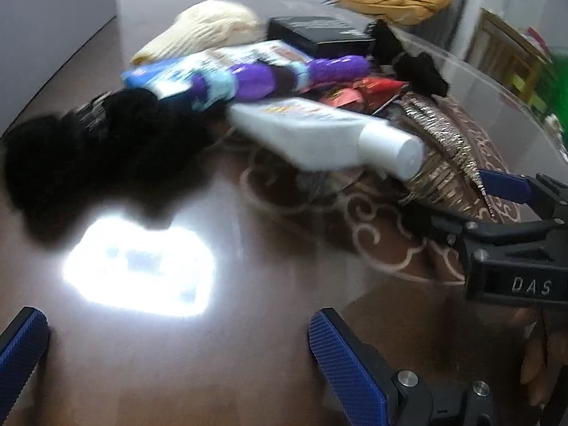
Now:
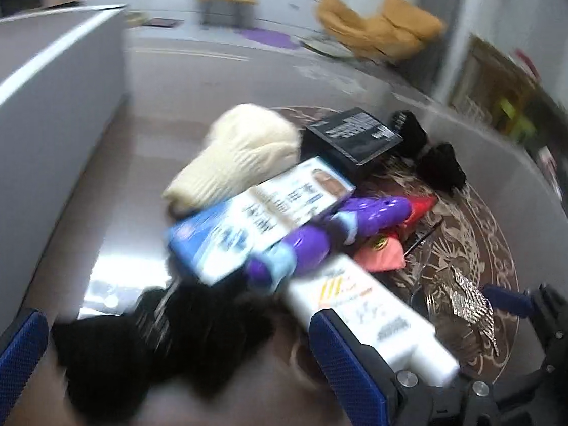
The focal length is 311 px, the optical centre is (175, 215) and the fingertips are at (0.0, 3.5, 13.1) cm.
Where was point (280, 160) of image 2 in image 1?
[235, 32]
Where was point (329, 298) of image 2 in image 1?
[273, 112]
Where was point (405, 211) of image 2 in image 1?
[361, 68]
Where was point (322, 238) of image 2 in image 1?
[266, 71]
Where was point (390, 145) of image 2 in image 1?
[357, 40]
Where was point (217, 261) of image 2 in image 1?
[165, 87]
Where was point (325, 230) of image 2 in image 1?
[272, 69]
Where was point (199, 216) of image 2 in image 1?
[155, 64]
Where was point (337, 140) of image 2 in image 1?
[299, 28]
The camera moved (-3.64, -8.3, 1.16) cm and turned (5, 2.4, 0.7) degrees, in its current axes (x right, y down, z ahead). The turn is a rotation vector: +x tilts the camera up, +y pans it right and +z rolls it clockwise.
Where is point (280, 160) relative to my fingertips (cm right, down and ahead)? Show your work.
In image 1: (235, 32)
Lens distortion: too large to triangulate
Depth ≈ 21.0 cm
Right of the camera ≈ 7.4 cm
Down from the camera ≈ -3.9 cm
Offset = (right, down, depth) - fingertips = (7.4, -3.9, 21.0) - (0.0, 3.5, 13.1) = (7.4, -7.4, 7.9) cm
Would closing now pinch that exact spot? no
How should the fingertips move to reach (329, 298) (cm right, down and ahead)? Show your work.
In image 1: (273, 112)
Lens distortion: too large to triangulate
Depth ≈ 14.5 cm
Right of the camera ≈ 8.0 cm
Down from the camera ≈ 4.3 cm
Offset = (right, down, depth) - fingertips = (8.0, 4.3, 14.5) - (0.0, 3.5, 13.1) = (8.0, 0.8, 1.4) cm
Would closing now pinch that exact spot? no
